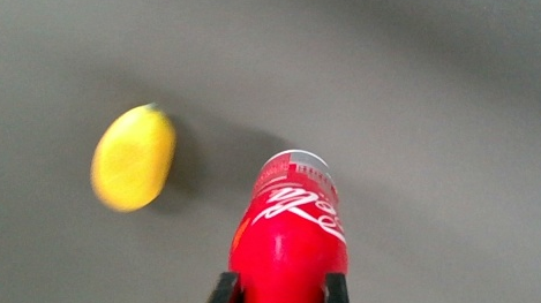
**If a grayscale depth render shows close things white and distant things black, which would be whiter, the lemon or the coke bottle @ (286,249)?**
The coke bottle

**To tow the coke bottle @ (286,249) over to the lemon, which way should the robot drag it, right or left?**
Left

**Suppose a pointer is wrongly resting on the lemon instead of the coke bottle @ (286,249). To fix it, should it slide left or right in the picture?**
Right

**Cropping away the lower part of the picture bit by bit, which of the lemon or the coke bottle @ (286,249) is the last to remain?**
The lemon

